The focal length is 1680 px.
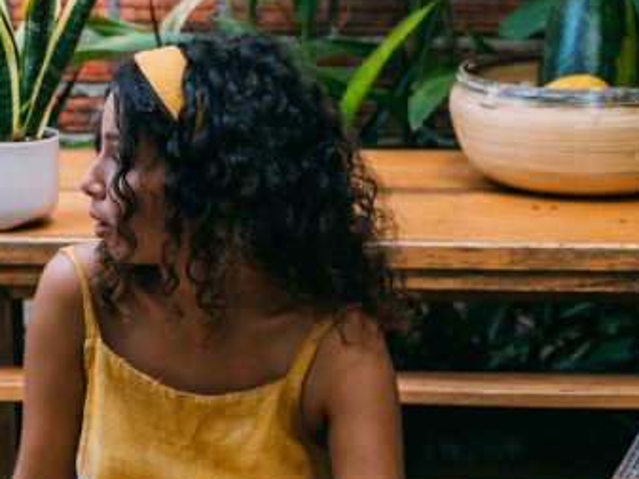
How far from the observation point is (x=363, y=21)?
9.65ft

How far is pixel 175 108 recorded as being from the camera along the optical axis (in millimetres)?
1509

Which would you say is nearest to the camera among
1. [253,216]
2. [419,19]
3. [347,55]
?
[253,216]

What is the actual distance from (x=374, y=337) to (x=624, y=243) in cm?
48

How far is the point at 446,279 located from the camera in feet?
6.60

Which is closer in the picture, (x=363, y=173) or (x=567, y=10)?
(x=363, y=173)

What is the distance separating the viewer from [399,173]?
2.37 m

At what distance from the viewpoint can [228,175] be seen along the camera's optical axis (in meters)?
1.50

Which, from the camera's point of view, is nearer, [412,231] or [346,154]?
[346,154]

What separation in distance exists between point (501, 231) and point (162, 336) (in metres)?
0.53

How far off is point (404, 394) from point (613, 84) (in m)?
0.52

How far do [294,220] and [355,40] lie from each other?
1217 mm

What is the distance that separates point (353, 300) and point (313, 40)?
1.25m

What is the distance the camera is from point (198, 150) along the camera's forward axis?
1.50m

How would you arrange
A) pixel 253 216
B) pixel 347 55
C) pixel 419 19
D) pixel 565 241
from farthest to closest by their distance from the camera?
pixel 347 55 → pixel 419 19 → pixel 565 241 → pixel 253 216

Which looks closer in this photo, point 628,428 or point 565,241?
point 565,241

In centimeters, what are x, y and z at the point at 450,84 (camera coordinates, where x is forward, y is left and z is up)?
(249, -19, 23)

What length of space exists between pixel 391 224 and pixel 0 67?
519 mm

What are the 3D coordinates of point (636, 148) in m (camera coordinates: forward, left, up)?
(2.11, -0.40, 0.11)

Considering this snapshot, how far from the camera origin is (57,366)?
1.69m

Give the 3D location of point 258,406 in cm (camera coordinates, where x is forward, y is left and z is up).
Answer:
(166, 6, -16)

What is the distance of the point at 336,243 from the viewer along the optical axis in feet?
5.24

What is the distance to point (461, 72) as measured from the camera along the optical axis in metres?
2.26
